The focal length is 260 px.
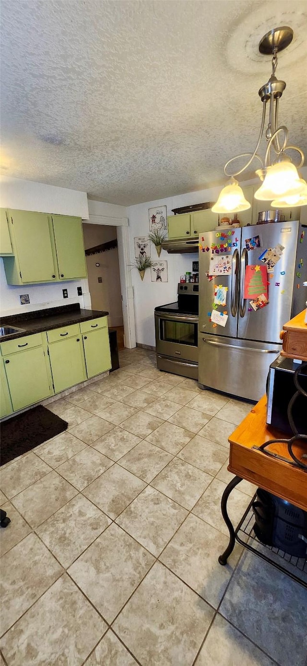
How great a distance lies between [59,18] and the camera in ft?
3.42

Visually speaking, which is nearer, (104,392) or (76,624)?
(76,624)

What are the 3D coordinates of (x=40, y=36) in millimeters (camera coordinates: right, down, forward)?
(-479, -1252, 1114)

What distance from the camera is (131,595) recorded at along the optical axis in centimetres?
126

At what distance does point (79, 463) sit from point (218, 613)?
131 centimetres

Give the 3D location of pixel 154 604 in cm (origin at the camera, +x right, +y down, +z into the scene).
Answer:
(0, 126, 123)

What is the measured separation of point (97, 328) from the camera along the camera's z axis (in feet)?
11.3

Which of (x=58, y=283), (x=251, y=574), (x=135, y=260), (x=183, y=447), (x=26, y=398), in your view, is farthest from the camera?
(x=135, y=260)

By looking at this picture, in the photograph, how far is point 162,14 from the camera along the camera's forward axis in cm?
105

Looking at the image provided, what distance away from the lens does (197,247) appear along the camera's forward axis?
3137 mm

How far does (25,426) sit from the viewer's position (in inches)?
104

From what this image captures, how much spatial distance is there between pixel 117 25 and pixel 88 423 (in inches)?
108

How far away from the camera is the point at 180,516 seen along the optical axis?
1645 mm

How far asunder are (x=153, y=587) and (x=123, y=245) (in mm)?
4231

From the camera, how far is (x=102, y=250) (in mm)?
6188

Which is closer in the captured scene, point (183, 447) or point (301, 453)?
point (301, 453)

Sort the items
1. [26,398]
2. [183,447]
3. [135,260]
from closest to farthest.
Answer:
[183,447] < [26,398] < [135,260]

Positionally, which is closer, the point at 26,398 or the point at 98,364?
the point at 26,398

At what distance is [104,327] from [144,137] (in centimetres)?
216

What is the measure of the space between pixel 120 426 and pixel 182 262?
253cm

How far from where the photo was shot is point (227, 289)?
269 centimetres

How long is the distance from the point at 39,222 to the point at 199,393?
2.70m

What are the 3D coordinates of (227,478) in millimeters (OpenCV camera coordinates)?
(533, 1048, 1909)
